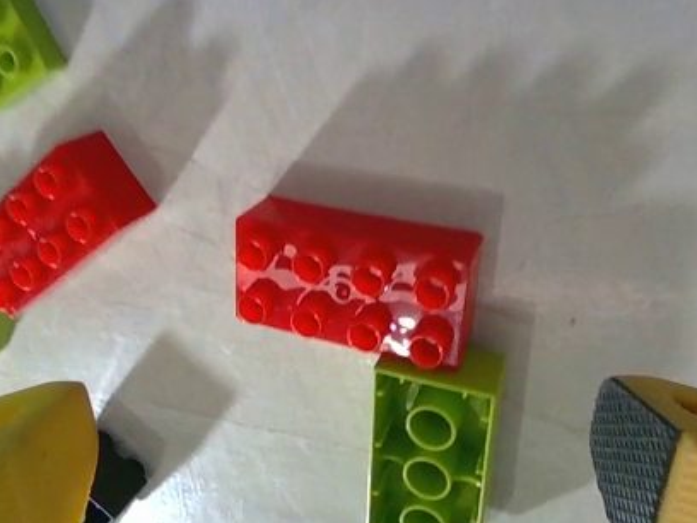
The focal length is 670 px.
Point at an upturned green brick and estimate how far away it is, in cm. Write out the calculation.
Position in the image: (431, 460)
Edges: (372, 456), (490, 463)
Apparent span = √((490 - 372)² + (463 - 456)²) = 118 px
True span ≈ 3.2 cm
Distance = focal length · true span / apparent span = 670 · 3.2 / 118 = 18.2 cm
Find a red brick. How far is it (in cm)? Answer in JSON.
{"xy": [359, 281], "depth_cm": 16.9}
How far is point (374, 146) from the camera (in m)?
0.181
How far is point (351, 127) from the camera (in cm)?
18.2
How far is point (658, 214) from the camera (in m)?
0.160
